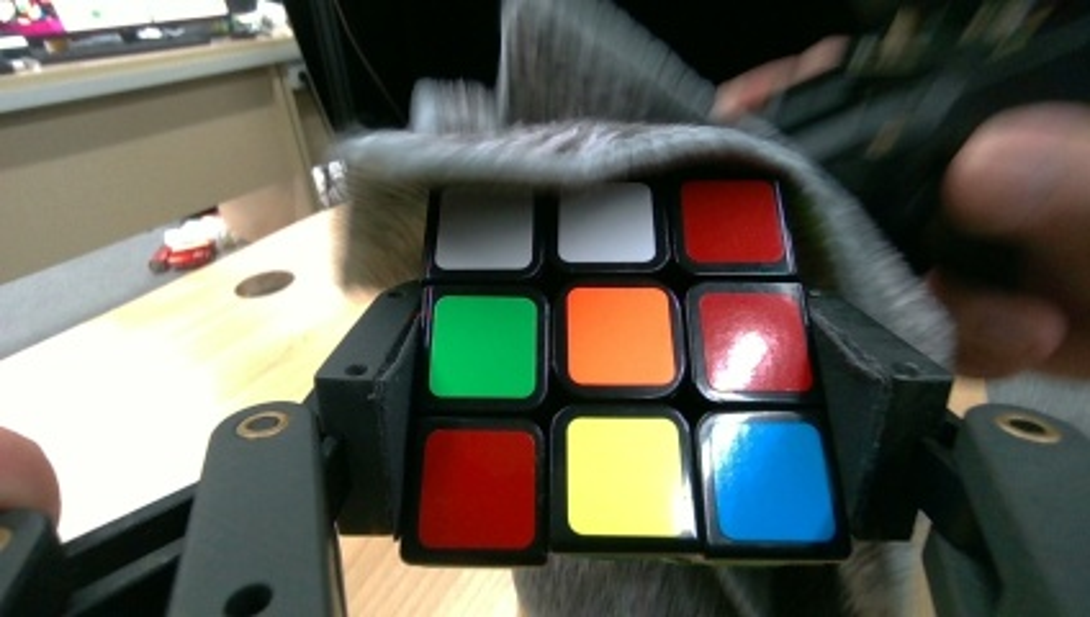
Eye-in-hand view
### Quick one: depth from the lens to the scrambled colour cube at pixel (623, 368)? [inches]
3.4 inches

